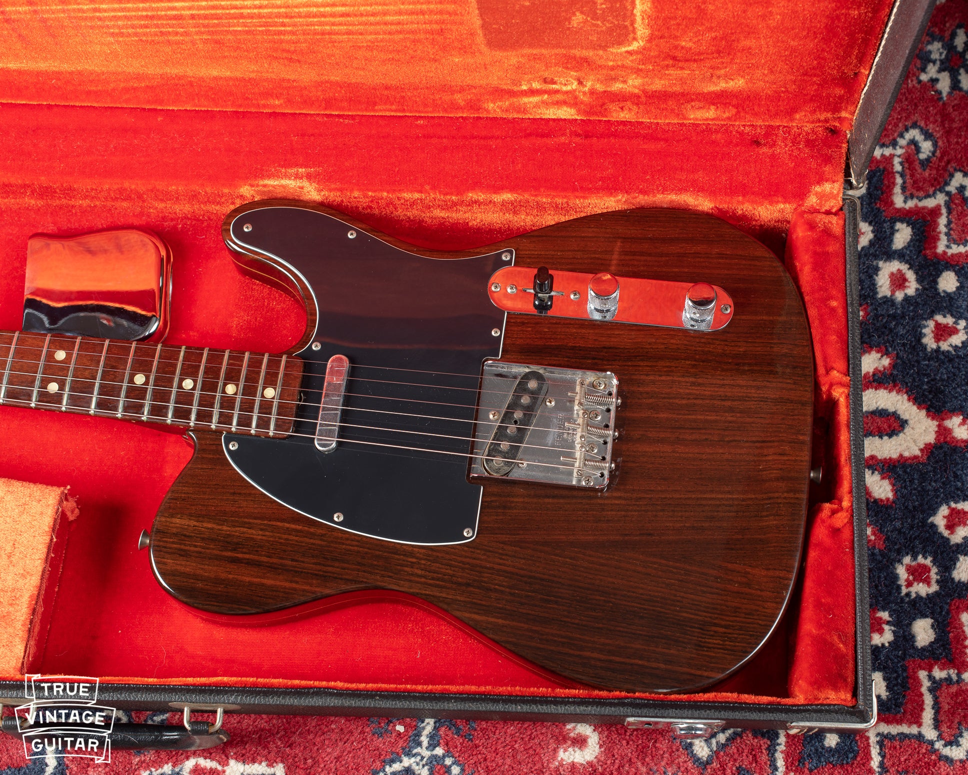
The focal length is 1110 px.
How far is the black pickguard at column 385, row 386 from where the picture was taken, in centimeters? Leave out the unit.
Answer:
70.9
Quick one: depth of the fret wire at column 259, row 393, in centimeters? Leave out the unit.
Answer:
71.2
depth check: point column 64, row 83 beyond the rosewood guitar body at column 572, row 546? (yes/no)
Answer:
yes
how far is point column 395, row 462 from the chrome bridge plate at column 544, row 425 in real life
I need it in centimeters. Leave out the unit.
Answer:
9.6
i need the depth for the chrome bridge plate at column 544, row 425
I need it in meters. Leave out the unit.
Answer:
0.692
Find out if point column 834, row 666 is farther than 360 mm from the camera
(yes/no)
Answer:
yes
